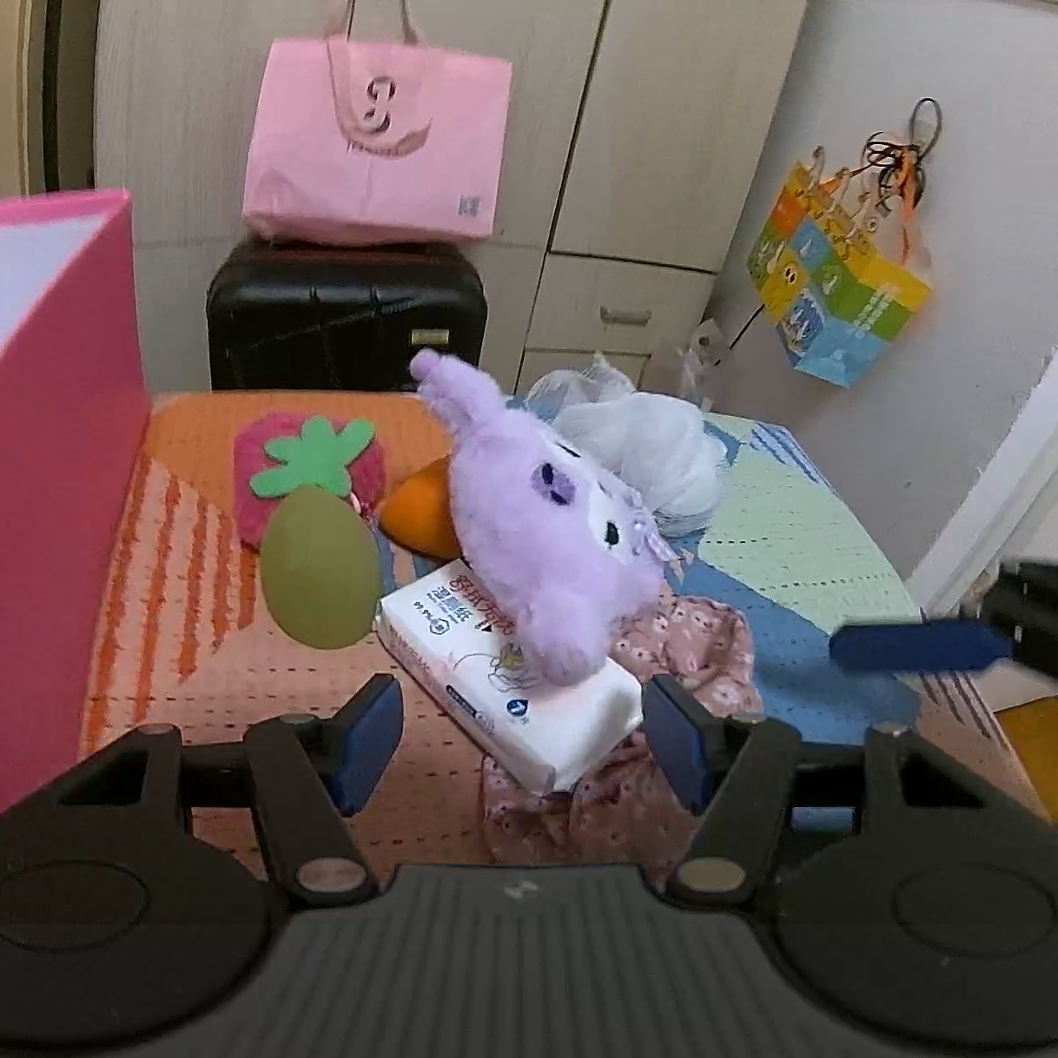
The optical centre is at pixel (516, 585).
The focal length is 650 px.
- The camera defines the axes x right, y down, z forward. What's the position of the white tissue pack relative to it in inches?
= (-0.9, 1.1, 7.7)
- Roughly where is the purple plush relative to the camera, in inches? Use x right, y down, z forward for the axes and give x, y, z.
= (0.5, 0.1, 6.5)
